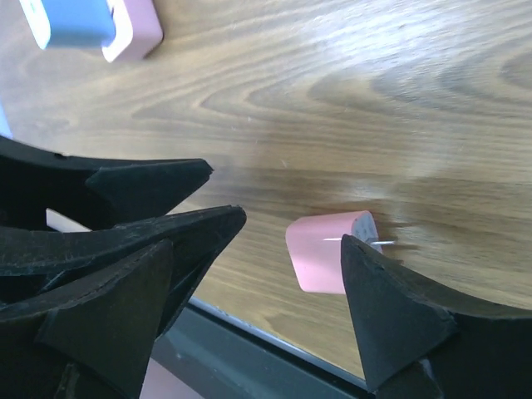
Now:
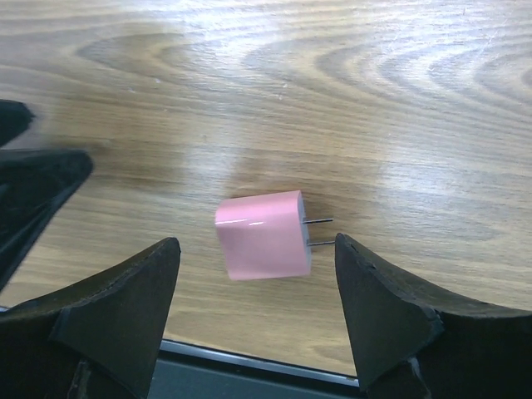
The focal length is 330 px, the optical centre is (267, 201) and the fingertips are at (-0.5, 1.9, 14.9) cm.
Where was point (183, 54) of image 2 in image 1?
[264, 95]
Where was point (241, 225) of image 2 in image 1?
[309, 241]
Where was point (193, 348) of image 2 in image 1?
[293, 349]
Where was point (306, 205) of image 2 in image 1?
[377, 226]
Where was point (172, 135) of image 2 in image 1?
[262, 161]
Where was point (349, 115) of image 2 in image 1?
[411, 133]
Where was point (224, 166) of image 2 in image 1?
[303, 187]
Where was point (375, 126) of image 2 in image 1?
[441, 142]
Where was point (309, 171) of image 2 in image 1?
[377, 191]
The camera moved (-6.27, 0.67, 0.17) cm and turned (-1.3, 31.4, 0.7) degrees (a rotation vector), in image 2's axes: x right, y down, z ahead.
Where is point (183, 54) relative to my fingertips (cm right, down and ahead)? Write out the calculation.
Match in image 1: (264, 95)
Lens distortion: small
Without the rotation = (264, 95) rotated by (1.3, -31.4, -0.7) degrees = (59, 68)
Shift in x = 59 - 183 = -124 px
Pixels from centre = 59 - 267 = -208 px
Depth = (focal length * move right - pixels from centre * move ahead) / shift = (330 * (-6.27) - (-208) * 0.17) / (-124) = (-2069.1 - (-35.36)) / (-124) = -2033.74 / (-124) = 16.4 cm
Right of the camera = (x - centre x) * depth / focal length = (183 - 267) * 16.4 / 330 = -4.2 cm
Down from the camera = (y - centre y) * depth / focal length = (54 - 201) * 16.4 / 330 = -7.3 cm
Offset = (right, down, depth) - fingertips = (-4.2, -7.3, 16.4) - (-0.5, 1.9, 14.9) = (-3.7, -9.2, 1.5) cm
Between the fingers? no
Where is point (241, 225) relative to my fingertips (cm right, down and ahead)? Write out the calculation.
Match in image 1: (309, 241)
Lens distortion: small
Without the rotation = (309, 241) rotated by (1.3, -31.4, -0.7) degrees = (120, 237)
Shift in x = 120 - 241 = -121 px
Pixels from centre = 120 - 267 = -147 px
Depth = (focal length * move right - pixels from centre * move ahead) / shift = (330 * (-6.27) - (-147) * 0.17) / (-121) = (-2069.1 - (-24.99)) / (-121) = -2044.11 / (-121) = 16.9 cm
Right of the camera = (x - centre x) * depth / focal length = (241 - 267) * 16.9 / 330 = -1.3 cm
Down from the camera = (y - centre y) * depth / focal length = (225 - 201) * 16.9 / 330 = 1.2 cm
Offset = (right, down, depth) - fingertips = (-1.3, 1.2, 16.9) - (-0.5, 1.9, 14.9) = (-0.8, -0.7, 2.0) cm
Between the fingers? no
